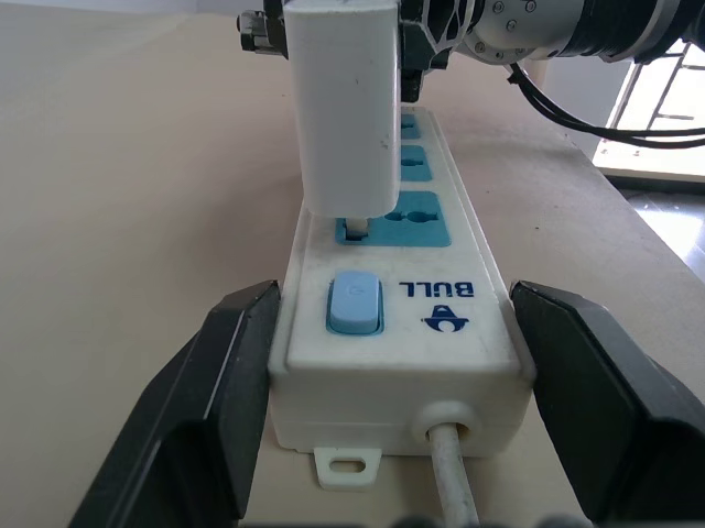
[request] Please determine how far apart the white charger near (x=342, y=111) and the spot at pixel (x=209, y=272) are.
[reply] 9.0 cm.
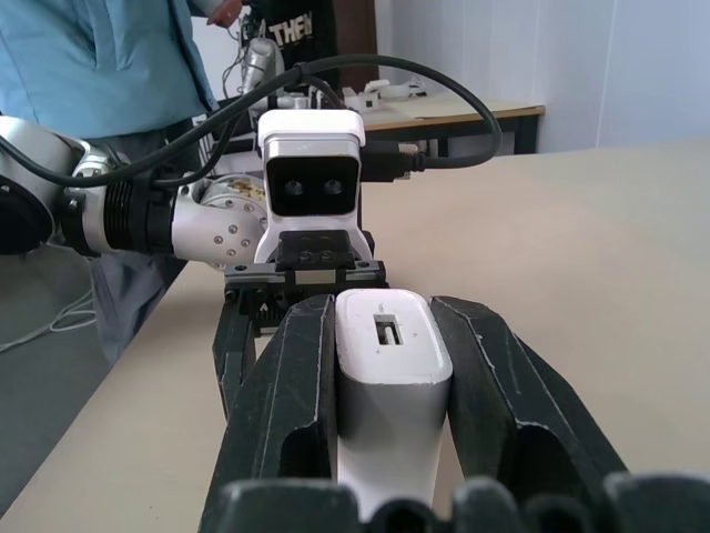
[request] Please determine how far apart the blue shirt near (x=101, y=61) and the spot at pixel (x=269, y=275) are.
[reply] 80.5 cm.
